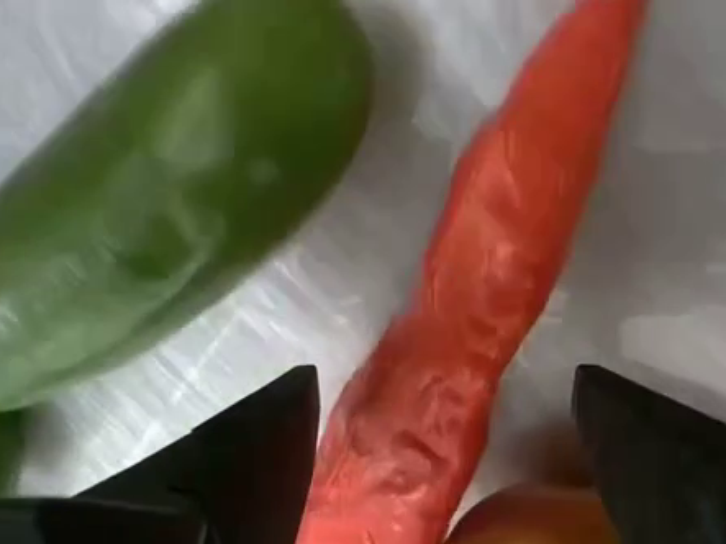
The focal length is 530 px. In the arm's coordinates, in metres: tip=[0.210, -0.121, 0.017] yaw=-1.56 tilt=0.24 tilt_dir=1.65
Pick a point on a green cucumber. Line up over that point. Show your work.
Green cucumber: at (130, 230)
Going straight down, the gripper lands at: (445, 392)
Error right in the picture: about -0.060 m
Error up in the picture: about 0.034 m
Picture right, in the arm's axes = (cos(yaw), sin(yaw)) = (cos(-1.56), sin(-1.56)) = (0.011, -1.000)
Picture up, in the arm's axes = (-sin(yaw), cos(yaw)) = (1.000, 0.011)
Move = error right * picture right + error up * picture up = -0.060 * (0.011, -1.000) + 0.034 * (1.000, 0.011) = (0.033, 0.060) m
Goal = tip + move = (0.210, -0.121) + (0.033, 0.060) = (0.243, -0.061) m
Length of the move = sqrt(0.033^2 + 0.060^2) = 0.068 m
Lined up already (within 0.02 m)? 0.068 >= 0.02, so no
